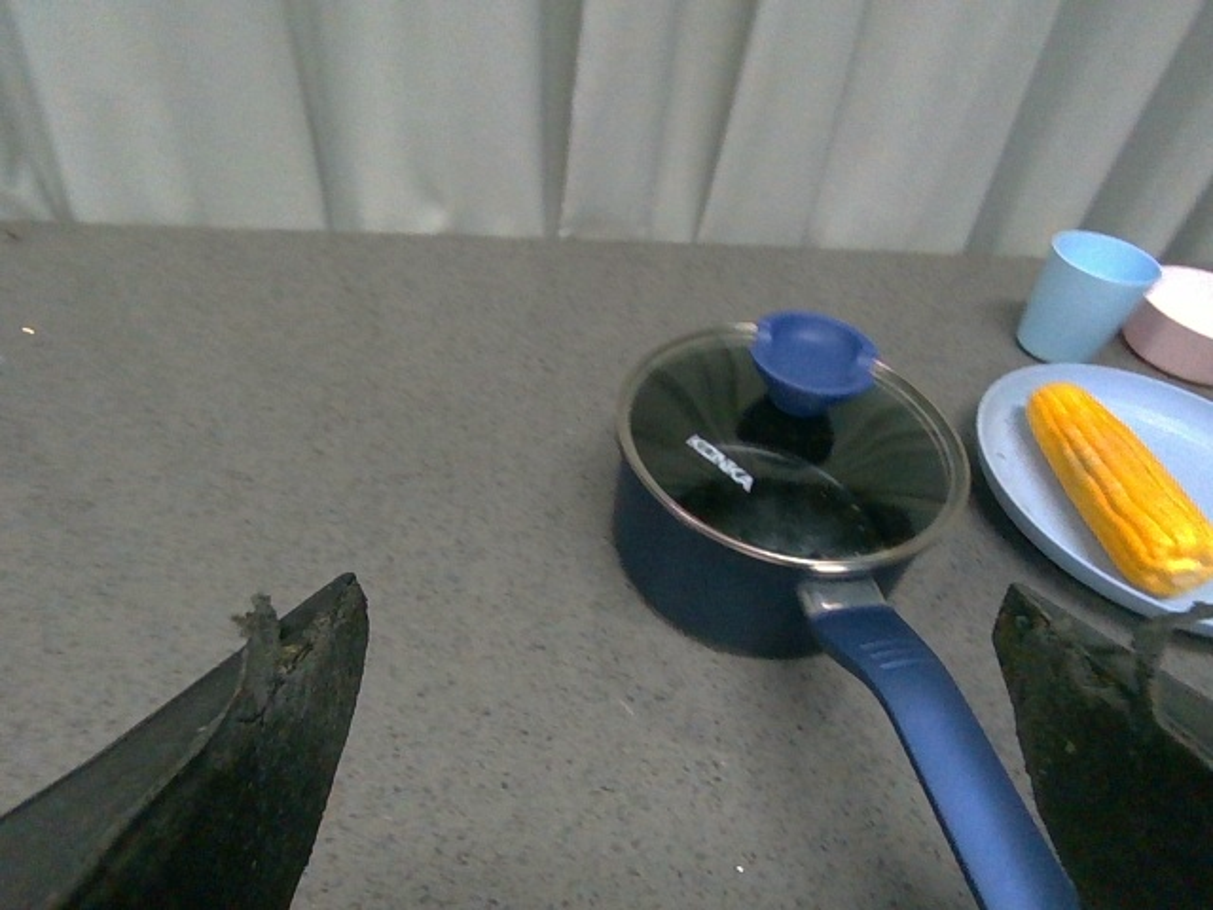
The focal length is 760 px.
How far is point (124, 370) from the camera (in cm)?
49.2
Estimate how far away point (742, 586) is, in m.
0.331
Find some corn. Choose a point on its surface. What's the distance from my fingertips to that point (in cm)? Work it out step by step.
Where the fingertips would meet: at (682, 604), depth ≈ 10.2 cm
Corn: at (1140, 512), depth ≈ 39.9 cm
Forward = object depth - fingertip depth = 39.9 - 10.2 = 29.7 cm
Right of the fingertips ≈ 27.4 cm
Down from the fingertips ≈ 0.6 cm
Straight-line distance = sqrt(forward^2 + right^2 + down^2) = sqrt(29.7^2 + 27.4^2 + 0.6^2) = 40.4 cm
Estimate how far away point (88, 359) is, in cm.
49.7
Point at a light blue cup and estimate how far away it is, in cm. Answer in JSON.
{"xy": [1064, 321], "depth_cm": 57.2}
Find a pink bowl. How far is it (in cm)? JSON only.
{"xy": [1168, 330], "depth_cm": 57.9}
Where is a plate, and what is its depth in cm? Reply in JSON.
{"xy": [1172, 418], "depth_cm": 52.4}
